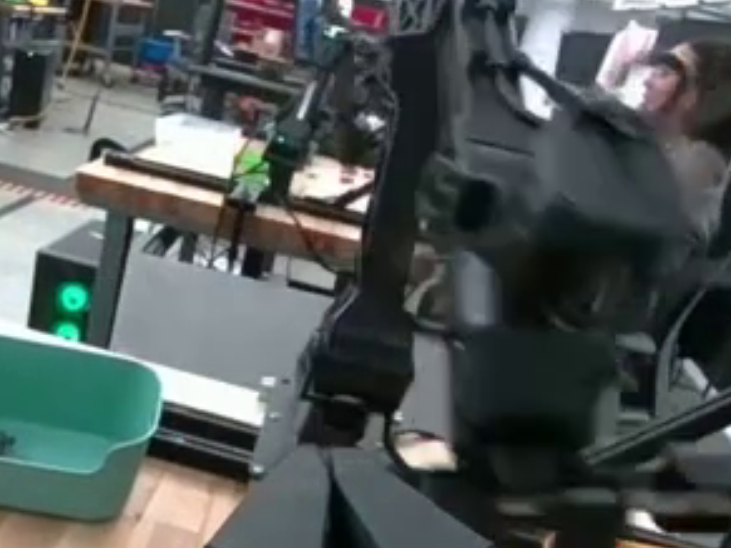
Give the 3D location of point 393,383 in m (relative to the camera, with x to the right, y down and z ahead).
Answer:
(0.021, 0.089, 0.662)

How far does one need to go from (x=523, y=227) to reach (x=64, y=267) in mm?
2004

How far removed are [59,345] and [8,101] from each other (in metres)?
5.492

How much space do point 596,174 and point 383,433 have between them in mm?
393

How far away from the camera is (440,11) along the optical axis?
60.1 centimetres

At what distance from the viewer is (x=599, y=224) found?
34.2cm

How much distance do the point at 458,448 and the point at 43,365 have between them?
432 mm

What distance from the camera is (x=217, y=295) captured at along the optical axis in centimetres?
167.4

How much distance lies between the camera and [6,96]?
5.537 meters

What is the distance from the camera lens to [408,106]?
2.084 ft

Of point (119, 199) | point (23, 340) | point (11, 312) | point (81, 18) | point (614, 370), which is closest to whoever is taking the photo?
point (614, 370)

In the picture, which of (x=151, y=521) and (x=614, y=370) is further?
(x=151, y=521)

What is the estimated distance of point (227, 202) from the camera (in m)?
1.712

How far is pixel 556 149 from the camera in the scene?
36.1cm

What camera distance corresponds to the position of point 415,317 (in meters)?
0.658

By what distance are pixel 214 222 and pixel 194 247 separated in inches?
5.84

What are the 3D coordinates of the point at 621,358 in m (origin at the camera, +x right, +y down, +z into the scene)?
(0.108, 0.037, 0.361)

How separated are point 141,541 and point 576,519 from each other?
36.0 centimetres

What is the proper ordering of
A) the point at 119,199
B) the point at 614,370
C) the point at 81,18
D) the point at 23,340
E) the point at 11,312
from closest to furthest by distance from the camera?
1. the point at 614,370
2. the point at 23,340
3. the point at 119,199
4. the point at 11,312
5. the point at 81,18

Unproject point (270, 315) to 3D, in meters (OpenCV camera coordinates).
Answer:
(-0.199, 0.087, 1.672)

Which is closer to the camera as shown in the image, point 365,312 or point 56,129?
point 365,312

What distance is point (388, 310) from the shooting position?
0.655 metres

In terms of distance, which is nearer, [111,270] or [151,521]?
[151,521]
